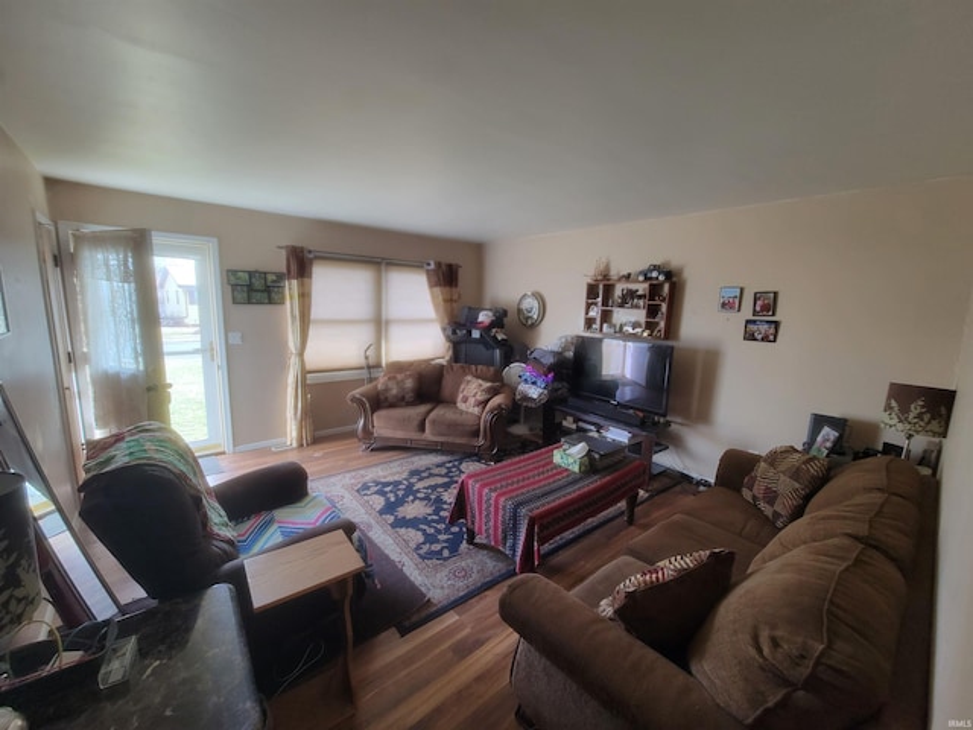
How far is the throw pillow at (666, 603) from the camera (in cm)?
106.8
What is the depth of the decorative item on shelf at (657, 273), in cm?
342.1
